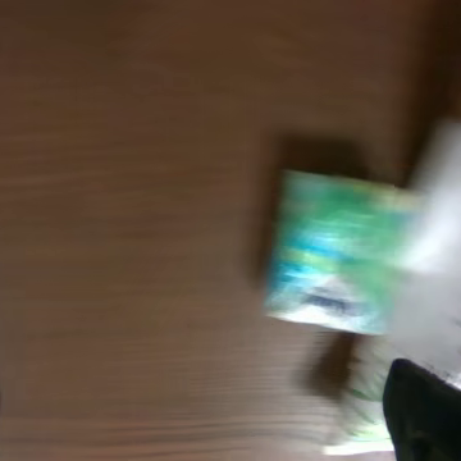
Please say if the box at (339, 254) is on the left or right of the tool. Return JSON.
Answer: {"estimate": "right"}
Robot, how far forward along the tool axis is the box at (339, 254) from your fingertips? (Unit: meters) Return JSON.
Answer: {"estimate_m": 0.107}
